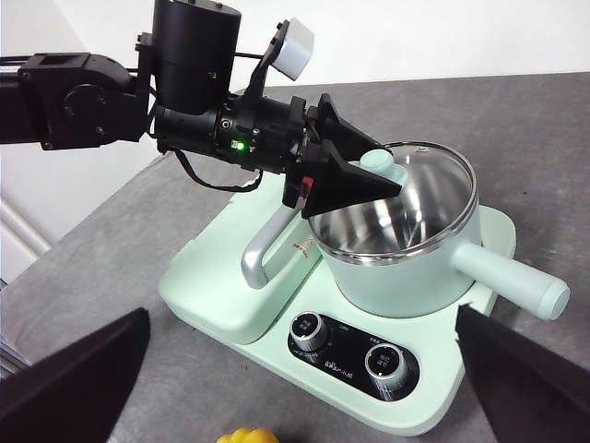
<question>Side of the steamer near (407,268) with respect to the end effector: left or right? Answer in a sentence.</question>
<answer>To center on the steamer near (407,268), the arm must translate right.</answer>
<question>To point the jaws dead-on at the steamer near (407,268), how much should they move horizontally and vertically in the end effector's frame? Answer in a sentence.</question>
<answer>Aligning the claw with the steamer near (407,268) in the gripper frame takes 0.085 m to the right and 0.087 m down.</answer>
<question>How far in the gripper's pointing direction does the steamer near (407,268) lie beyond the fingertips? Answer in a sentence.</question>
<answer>Counting only the direction the gripper points, the steamer near (407,268) is ahead of the jaw tips by 0.198 m.</answer>
